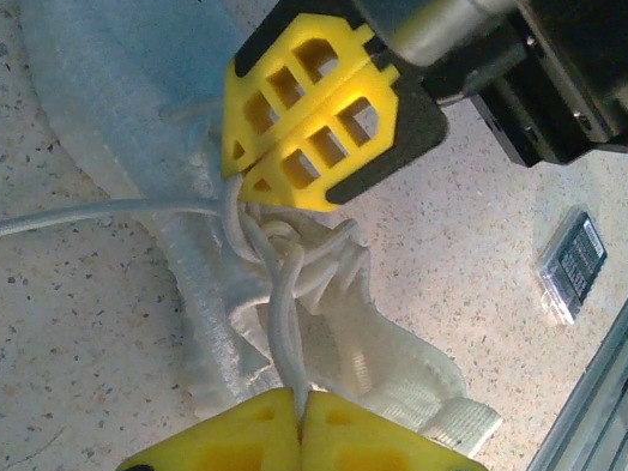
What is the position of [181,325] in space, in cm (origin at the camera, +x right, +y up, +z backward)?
(-5.7, -3.9, -19.8)

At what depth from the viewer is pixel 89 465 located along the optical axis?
17.0 cm

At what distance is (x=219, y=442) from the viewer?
69 millimetres

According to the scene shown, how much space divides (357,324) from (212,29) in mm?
133

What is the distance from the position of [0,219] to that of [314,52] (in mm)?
129

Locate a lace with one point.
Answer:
(291, 345)

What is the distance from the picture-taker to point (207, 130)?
16.5 cm

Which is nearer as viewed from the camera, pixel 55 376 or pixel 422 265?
pixel 55 376

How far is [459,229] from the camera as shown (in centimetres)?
31.1

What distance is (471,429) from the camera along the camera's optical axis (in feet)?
0.488

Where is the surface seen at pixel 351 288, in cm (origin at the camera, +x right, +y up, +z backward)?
(1.3, -1.9, -16.6)

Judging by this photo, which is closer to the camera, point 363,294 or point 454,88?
point 454,88

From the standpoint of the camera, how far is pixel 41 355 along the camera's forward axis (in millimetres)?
166

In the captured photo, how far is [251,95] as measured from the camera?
0.130 meters

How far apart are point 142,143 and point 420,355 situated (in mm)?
120

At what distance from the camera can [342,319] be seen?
0.168m

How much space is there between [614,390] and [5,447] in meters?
0.449

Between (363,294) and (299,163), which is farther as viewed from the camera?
(363,294)
